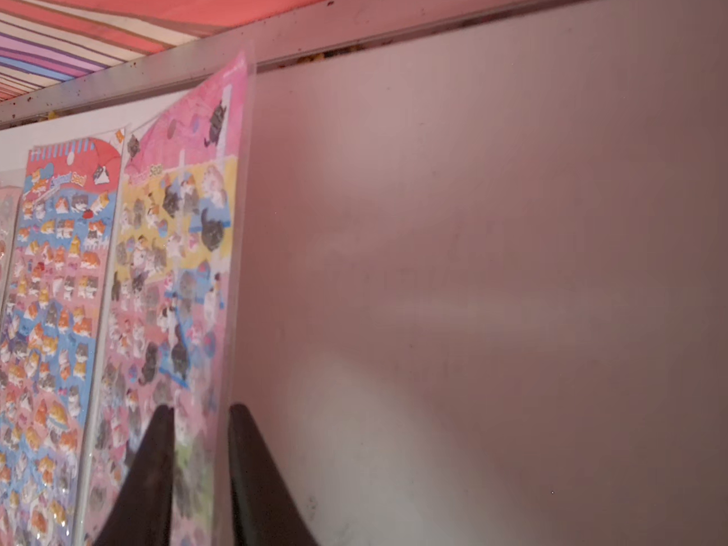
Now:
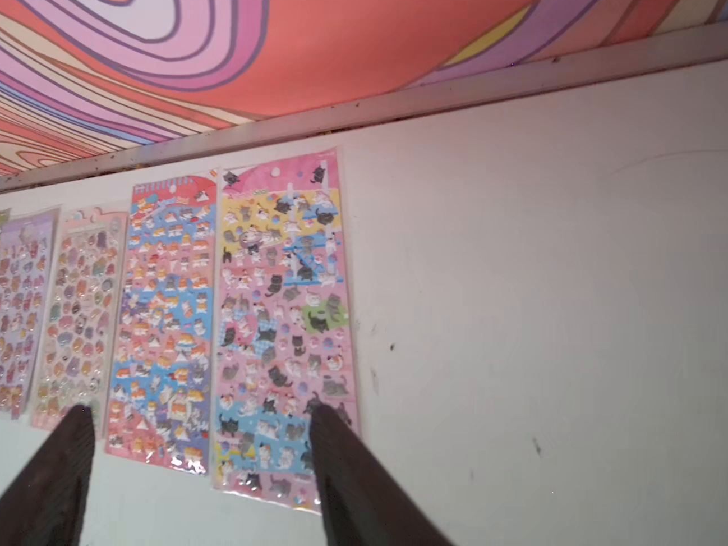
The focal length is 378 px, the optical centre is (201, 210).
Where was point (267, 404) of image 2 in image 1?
out of view
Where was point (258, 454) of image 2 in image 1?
out of view
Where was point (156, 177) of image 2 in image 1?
[56, 136]
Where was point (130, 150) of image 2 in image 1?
[48, 89]
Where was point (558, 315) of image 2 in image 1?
out of view
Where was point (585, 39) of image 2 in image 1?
out of view
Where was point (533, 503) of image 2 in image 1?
out of view
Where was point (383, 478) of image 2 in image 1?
on the gripper
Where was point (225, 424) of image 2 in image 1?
out of view
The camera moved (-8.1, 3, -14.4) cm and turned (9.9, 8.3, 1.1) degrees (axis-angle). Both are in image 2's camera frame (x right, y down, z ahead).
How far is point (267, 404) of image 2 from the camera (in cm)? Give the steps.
Match in image 1: out of view, so can't triangulate
Depth by eye ≈ 25.3 cm
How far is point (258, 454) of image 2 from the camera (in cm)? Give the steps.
Match in image 1: out of view, so can't triangulate
Depth by eye ≈ 24.7 cm
